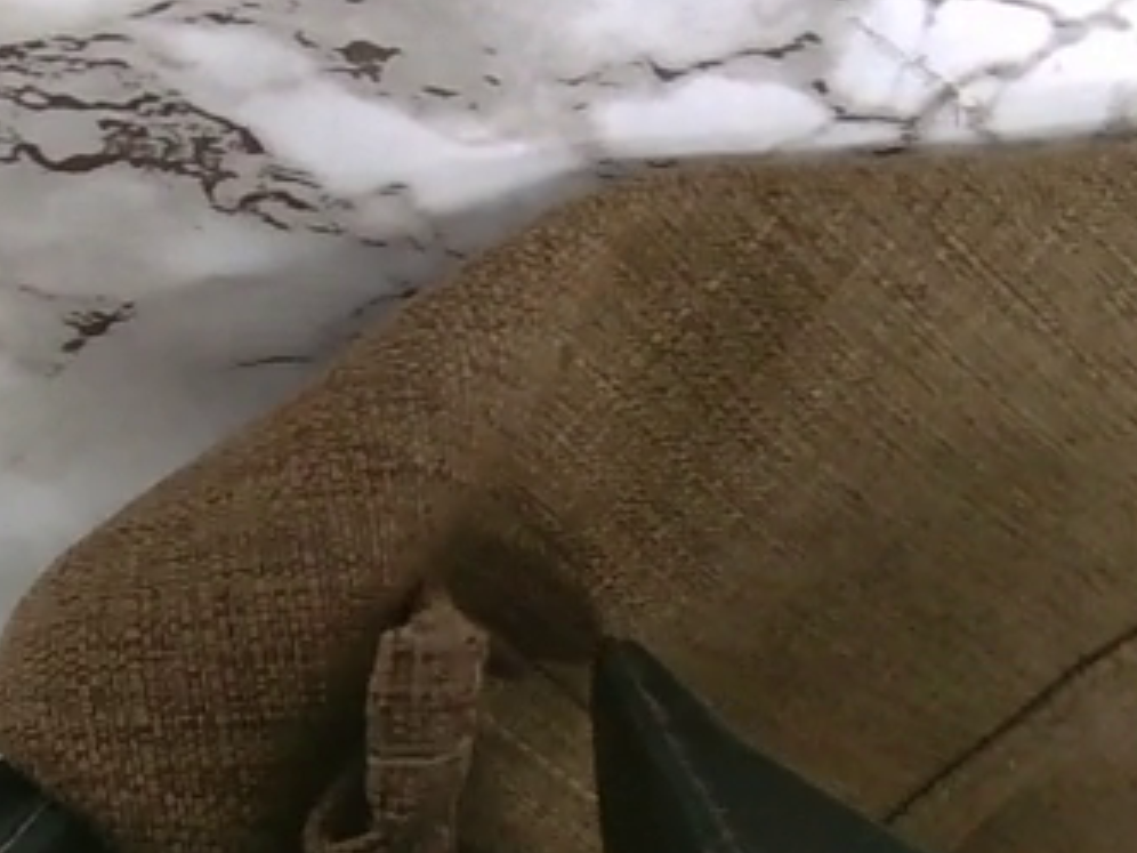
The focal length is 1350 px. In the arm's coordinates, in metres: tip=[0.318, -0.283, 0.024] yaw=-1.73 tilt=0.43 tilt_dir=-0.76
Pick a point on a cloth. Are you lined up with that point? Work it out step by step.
Cloth: pixel (1077, 495)
Going straight down, the gripper lands at: (400, 671)
Offset right in the picture ≈ 0.082 m
Offset up in the picture ≈ 0.011 m
Picture right, in the arm's axes = (cos(yaw), sin(yaw)) = (cos(-1.73), sin(-1.73)) = (-0.159, -0.987)
Picture up, in the arm's axes = (-sin(yaw), cos(yaw)) = (0.987, -0.159)
Move = offset right · picture right + offset up · picture up = 0.082 · (-0.159, -0.987) + 0.011 · (0.987, -0.159) = (-0.002, -0.083) m
Target = tip + move = (0.318, -0.283) + (-0.002, -0.083) = (0.316, -0.366) m
Length of the move = √((-0.002)² + (-0.083)²) = 0.083 m
Lined up (within 0.02 m)? 0.083 ≥ 0.02, so no
